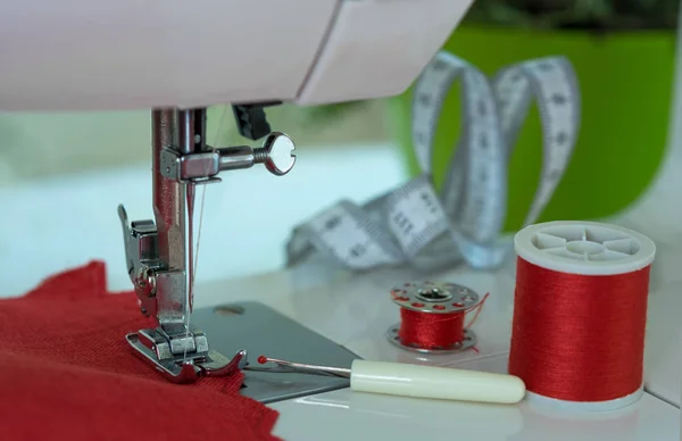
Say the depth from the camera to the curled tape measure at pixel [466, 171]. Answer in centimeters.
It's 55.8 centimeters away.
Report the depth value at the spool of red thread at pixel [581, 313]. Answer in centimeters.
That's 40.2 centimeters.
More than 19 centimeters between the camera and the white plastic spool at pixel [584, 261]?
yes
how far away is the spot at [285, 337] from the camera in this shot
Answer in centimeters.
Approximately 45.4 centimeters.
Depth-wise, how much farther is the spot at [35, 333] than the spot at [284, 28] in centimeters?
7.4 centimeters behind.
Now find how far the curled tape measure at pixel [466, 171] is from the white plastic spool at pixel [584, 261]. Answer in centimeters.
The distance is about 15.8 centimeters.
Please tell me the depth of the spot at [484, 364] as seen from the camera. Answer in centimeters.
Roughly 44.2 centimeters.
